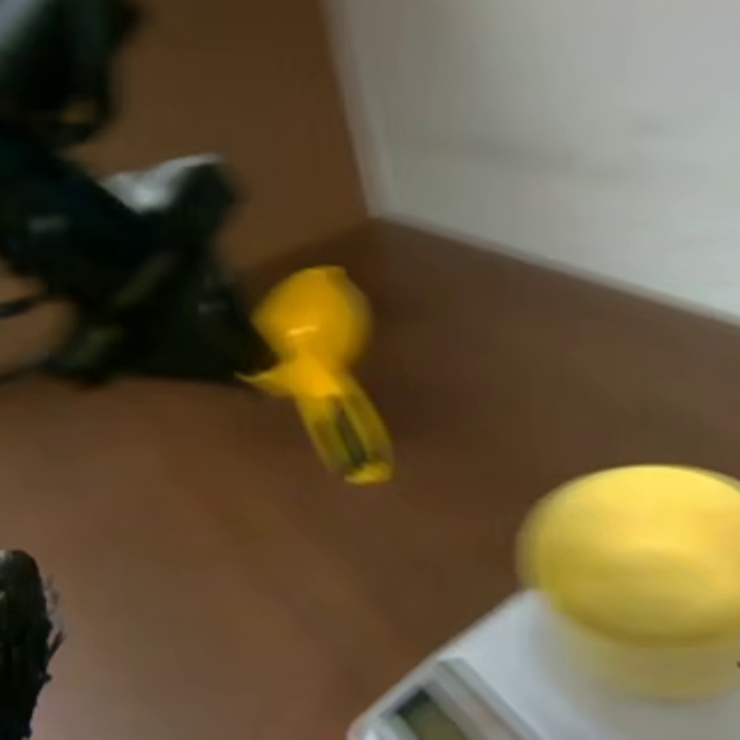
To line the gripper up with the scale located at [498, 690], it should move 0.041 m to the right and 0.242 m down.
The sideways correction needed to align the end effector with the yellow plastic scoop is 0.049 m to the left.
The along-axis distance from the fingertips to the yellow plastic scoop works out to 0.258 m.
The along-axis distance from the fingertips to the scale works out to 0.185 m.
